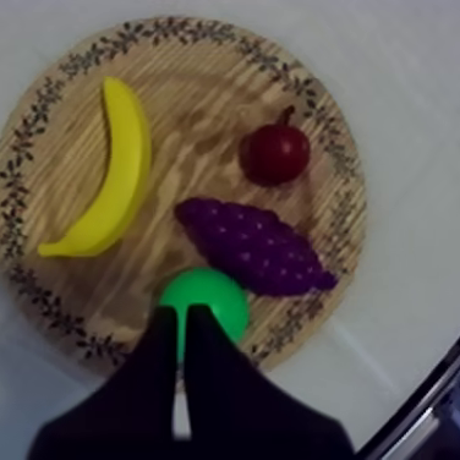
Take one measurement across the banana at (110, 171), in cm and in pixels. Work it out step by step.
True span: about 14.1 cm
Edges: (77, 256), (139, 99)
Apparent span = sqrt((139 - 77)^2 + (256 - 99)^2) = 169 px
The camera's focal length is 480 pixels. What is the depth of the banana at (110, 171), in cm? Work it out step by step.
Depth = focal length * true span / apparent span = 480 * 14.1 / 169 = 40.0 cm
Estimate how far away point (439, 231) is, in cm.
41.5
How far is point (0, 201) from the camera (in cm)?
39.3
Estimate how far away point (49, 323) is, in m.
0.395
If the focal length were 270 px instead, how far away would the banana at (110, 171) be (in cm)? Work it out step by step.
Depth = focal length * true span / apparent span = 270 * 14.1 / 169 = 22.5 cm
